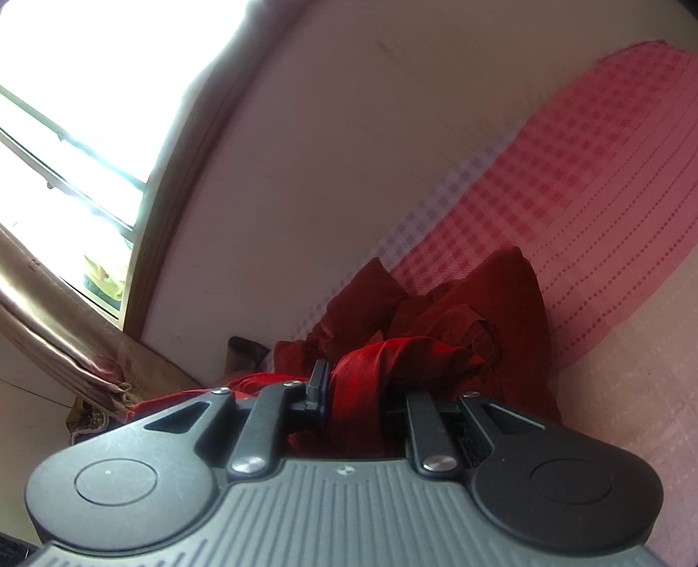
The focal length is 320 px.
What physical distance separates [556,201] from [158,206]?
2.064 feet

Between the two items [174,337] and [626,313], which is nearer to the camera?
[626,313]

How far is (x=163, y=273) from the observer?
25.56 inches

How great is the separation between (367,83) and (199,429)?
43.9 cm

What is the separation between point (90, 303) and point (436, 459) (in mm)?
1090

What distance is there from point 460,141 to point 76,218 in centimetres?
98.7

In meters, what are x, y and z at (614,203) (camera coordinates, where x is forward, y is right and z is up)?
(0.206, 0.229, 0.085)

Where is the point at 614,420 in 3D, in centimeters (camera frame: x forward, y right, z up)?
(14.2, 16.1, -7.3)

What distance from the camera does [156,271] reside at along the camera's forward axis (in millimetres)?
642

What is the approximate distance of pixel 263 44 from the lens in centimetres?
33.2

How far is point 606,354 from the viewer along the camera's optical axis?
168 millimetres

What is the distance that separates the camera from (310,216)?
0.521 m

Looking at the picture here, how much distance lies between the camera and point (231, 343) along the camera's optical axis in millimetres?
755

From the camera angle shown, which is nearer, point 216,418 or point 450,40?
point 216,418

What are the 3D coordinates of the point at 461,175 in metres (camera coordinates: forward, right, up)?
(0.425, 0.159, 0.179)

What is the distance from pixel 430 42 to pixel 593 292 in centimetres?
35.2

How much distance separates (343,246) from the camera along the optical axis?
55.2 centimetres

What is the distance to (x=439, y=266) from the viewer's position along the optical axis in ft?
1.291

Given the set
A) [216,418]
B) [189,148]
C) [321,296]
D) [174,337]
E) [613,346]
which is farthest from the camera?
[174,337]

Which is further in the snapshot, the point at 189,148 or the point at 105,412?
the point at 105,412

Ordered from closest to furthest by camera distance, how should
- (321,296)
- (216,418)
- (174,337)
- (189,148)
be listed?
(216,418), (189,148), (321,296), (174,337)

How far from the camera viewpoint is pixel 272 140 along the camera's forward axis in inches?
17.09
